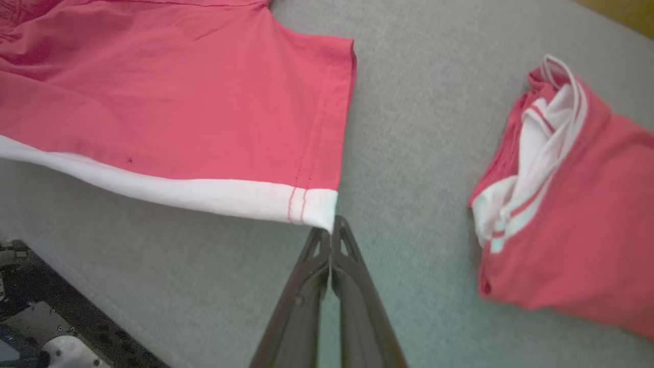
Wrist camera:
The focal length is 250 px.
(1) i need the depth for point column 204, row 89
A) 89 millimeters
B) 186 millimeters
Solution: B
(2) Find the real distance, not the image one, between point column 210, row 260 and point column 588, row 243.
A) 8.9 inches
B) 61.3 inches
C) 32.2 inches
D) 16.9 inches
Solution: A
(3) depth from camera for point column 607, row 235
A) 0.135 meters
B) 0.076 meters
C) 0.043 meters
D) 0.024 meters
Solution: A
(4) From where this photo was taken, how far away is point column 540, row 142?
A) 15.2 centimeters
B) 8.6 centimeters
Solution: A
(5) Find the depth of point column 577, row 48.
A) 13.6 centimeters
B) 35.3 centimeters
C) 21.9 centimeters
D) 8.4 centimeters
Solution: C
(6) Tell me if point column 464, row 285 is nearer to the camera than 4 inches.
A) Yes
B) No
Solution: B
